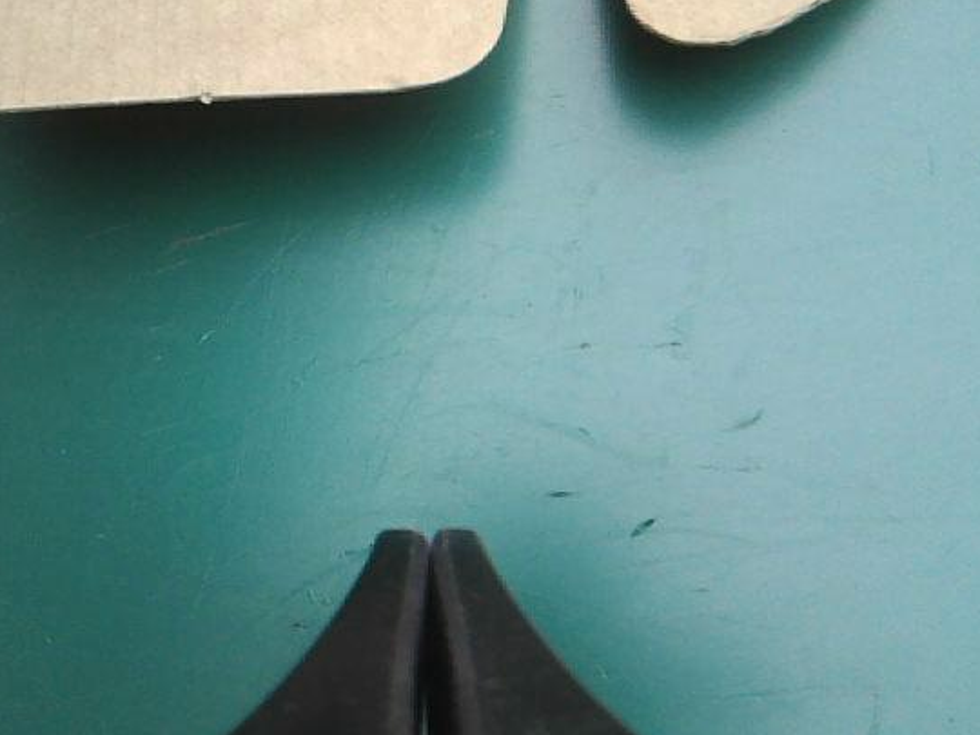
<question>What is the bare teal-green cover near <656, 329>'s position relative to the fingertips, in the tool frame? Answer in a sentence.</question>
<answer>Measured from the fingertips in the gripper frame, the bare teal-green cover near <656, 329> lies 52 millimeters to the right, 8 millimeters up and 89 millimeters forward.</answer>
